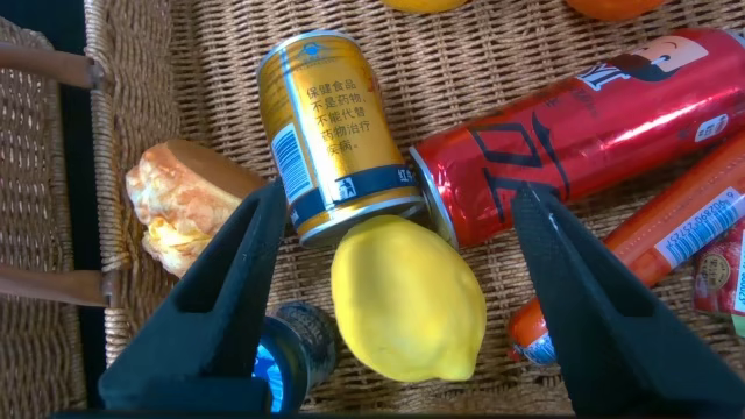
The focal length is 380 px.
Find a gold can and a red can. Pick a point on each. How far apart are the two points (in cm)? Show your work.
Gold can: at (332, 128), depth: about 17.6 cm
Red can: at (570, 128), depth: about 17.0 cm
Offset in the image plane: about 10.8 cm
Depth offset = 17.6 - 17.0 = 0.6 cm
Distance = sqrt(offset in the image plane^2 + depth offset^2) = sqrt(10.8^2 + 0.6^2) = 10.8 cm
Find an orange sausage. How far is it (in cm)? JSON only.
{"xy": [687, 221], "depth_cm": 17.1}
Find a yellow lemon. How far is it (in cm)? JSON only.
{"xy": [408, 297], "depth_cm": 14.4}
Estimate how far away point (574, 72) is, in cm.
23.1
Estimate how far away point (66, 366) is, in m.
0.228
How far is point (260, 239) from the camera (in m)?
0.096
